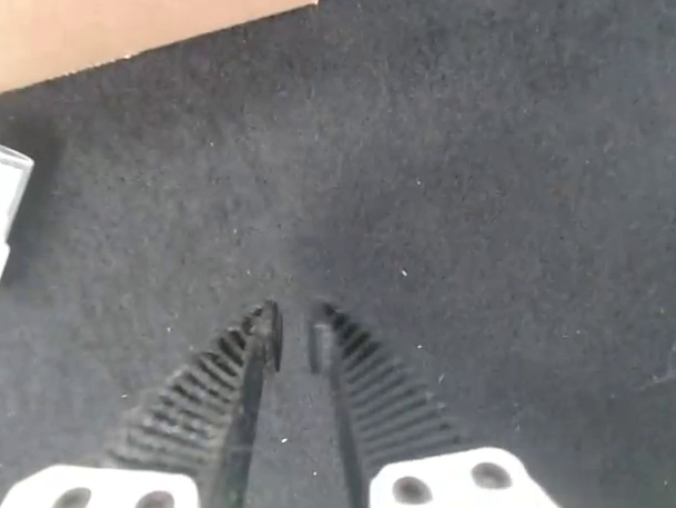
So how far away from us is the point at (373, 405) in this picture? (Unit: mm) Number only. 95
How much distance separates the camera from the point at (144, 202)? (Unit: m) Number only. 0.142
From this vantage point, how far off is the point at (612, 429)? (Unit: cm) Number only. 15.3
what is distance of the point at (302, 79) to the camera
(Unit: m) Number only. 0.139
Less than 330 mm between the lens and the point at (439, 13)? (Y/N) Y.
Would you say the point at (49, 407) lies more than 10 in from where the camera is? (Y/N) N.
